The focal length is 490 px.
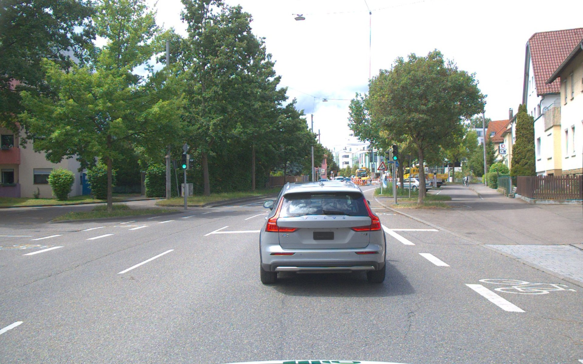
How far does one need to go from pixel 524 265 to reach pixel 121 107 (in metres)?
18.5

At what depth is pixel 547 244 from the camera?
1153cm

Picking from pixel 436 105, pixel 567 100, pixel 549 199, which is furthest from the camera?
pixel 567 100

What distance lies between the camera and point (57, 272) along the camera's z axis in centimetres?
913

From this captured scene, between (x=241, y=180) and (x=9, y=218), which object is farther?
(x=241, y=180)

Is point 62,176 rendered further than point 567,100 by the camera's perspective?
Yes

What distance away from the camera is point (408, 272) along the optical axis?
26.7 ft

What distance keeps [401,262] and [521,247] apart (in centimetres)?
377

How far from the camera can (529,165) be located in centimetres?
3945

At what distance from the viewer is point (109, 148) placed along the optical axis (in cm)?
2516

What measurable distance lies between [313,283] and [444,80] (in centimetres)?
1821

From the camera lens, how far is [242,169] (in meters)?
55.7

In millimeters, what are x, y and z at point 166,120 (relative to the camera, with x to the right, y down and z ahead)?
(-6331, -2728, 23884)

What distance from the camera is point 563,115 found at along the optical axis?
104ft

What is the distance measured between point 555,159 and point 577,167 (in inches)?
175

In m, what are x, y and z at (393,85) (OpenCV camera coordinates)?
(4.59, -4.19, 23.00)

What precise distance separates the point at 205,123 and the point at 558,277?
2848 centimetres

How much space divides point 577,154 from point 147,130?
79.0ft

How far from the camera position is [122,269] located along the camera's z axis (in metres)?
9.12

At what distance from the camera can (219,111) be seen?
37.6m

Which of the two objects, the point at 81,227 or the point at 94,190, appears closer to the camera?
the point at 81,227

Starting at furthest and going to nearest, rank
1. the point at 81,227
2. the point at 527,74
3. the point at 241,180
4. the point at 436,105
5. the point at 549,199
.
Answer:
the point at 241,180 → the point at 527,74 → the point at 549,199 → the point at 436,105 → the point at 81,227

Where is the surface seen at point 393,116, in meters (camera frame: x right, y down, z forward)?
(4.60, -2.80, 23.14)
